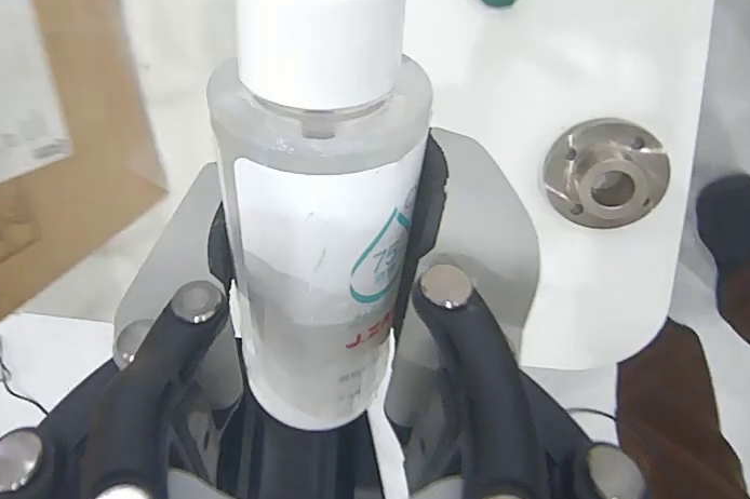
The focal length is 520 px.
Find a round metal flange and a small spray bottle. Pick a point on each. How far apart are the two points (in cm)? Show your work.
Round metal flange: at (607, 173), depth ≈ 23.6 cm
Small spray bottle: at (319, 106), depth ≈ 8.2 cm
Gap across the image ≈ 13.4 cm
Depth gap = 23.6 - 8.2 = 15.4 cm
Total distance = sqrt(gap across the image^2 + depth gap^2) = sqrt(13.4^2 + 15.4^2) = 20.4 cm
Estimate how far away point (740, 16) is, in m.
0.69
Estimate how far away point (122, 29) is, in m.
0.30
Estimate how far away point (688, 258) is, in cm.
83.5
